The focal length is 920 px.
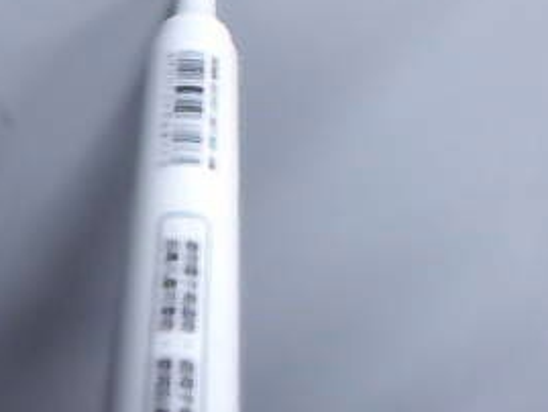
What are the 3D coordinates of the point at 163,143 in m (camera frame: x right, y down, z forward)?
(-0.015, -0.008, 0.124)

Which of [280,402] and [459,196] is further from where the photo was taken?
[280,402]

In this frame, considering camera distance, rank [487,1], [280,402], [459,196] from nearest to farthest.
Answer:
[487,1] → [459,196] → [280,402]

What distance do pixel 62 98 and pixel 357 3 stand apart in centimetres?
7.1

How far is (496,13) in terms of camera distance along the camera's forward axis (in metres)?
0.16

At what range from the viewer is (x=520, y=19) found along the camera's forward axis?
0.16 metres

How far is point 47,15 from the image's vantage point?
18.6 cm

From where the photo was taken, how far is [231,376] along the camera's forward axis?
0.339 ft

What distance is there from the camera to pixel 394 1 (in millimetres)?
164

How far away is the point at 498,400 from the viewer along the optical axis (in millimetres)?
221

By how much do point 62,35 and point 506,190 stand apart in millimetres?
95

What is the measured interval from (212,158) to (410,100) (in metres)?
0.06

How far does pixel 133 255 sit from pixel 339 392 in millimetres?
133

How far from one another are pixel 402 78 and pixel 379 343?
0.239 ft

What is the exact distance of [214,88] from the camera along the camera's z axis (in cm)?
13.4

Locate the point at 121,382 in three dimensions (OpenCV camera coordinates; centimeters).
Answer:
(-1.6, 1.9, 10.0)

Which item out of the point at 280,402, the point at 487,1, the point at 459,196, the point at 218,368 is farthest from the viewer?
the point at 280,402

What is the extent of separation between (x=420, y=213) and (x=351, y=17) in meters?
0.05

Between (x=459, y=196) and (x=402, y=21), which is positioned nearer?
(x=402, y=21)

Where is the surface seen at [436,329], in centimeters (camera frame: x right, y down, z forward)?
(3.7, 2.8, 21.2)

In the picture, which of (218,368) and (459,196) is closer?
(218,368)

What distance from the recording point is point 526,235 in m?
0.19

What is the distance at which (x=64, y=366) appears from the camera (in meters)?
0.26
